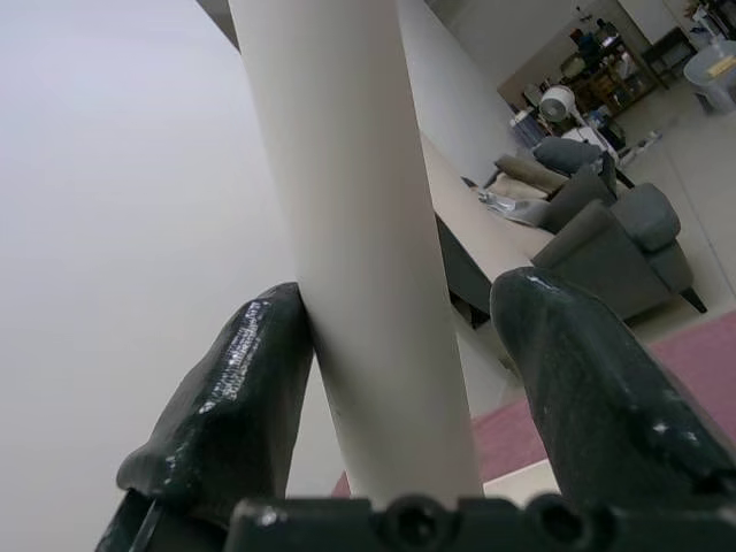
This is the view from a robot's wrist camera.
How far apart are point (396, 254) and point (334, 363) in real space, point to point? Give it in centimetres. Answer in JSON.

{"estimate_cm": 2.5}

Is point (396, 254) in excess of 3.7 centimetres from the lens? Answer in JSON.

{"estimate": true}

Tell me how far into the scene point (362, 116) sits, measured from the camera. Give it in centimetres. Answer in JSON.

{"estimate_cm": 7.8}

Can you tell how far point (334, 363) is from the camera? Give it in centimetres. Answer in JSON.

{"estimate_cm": 9.0}

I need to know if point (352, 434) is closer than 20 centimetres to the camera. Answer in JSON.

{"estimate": true}

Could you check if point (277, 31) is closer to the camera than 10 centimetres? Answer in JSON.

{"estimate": true}

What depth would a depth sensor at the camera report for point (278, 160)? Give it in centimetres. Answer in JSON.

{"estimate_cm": 8.3}

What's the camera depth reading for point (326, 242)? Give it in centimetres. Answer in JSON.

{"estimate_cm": 8.4}

